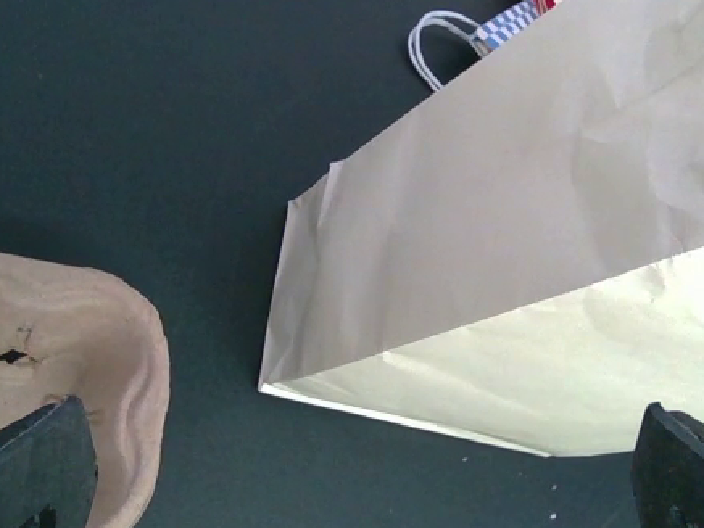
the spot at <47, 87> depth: 30.9 cm
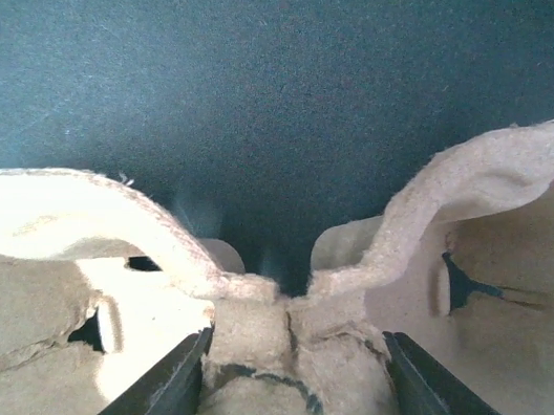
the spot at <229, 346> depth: 8.8 cm
